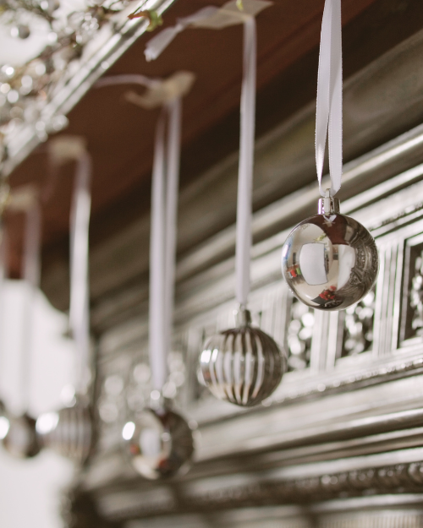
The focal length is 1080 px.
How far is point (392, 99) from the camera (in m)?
0.666
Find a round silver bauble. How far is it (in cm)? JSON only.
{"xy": [330, 259], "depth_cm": 54.8}
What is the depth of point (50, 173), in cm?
95.8
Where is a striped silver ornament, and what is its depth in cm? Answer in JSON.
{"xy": [242, 363], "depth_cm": 62.4}
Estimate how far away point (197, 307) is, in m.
0.923
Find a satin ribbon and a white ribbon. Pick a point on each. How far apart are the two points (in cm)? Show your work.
Satin ribbon: pixel (244, 129), depth ≈ 67.3 cm
White ribbon: pixel (164, 240), depth ≈ 80.6 cm
Difference across the image ≈ 8.6 cm
Depth difference = 80.6 − 67.3 = 13.3 cm
Total distance = √(difference across the image² + depth difference²) = √(8.6² + 13.3²) = 15.8 cm
